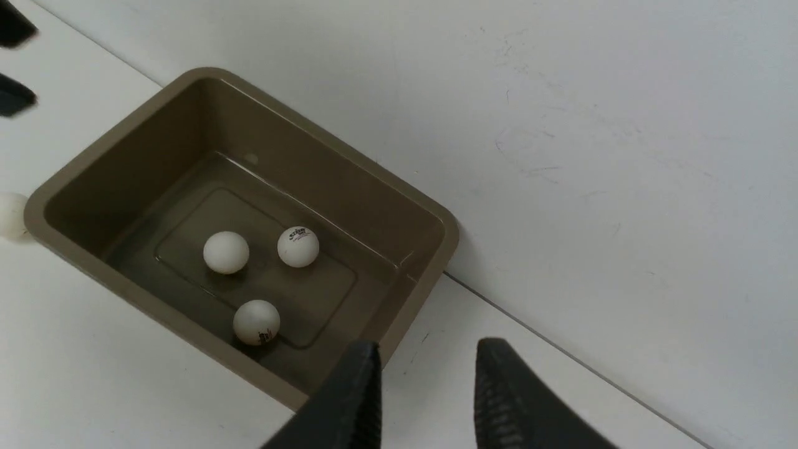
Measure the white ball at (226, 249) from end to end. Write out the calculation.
Physical span ≈ 3.9 cm
Edges: (226, 231), (226, 274)
Span in the image = 274 − 231 = 43 px
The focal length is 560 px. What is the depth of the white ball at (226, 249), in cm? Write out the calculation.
Depth = focal length × physical span / span in the image = 560 × 3.9 / 43 = 50.8 cm
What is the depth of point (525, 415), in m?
0.08
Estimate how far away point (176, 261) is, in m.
0.53
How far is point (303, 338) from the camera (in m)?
0.52
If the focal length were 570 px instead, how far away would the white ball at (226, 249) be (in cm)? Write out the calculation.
Depth = focal length × physical span / span in the image = 570 × 3.9 / 43 = 51.7 cm
